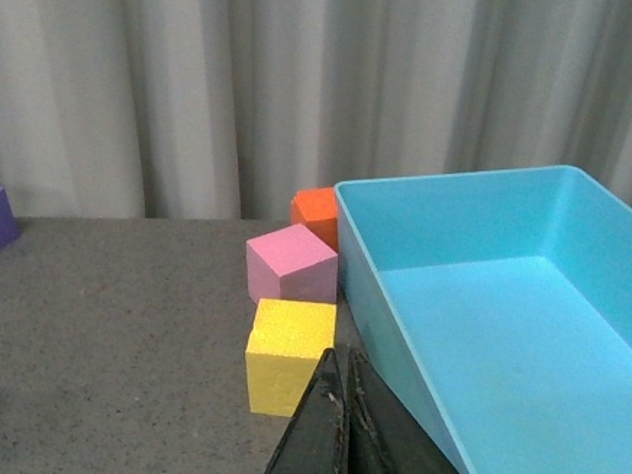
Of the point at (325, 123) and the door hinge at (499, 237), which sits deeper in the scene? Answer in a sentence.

I'd need a view that shows the door hinge, and this one doesn't.

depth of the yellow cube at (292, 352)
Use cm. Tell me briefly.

Approximately 38.6 centimetres.

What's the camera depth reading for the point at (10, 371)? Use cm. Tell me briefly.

Around 45.0 centimetres.

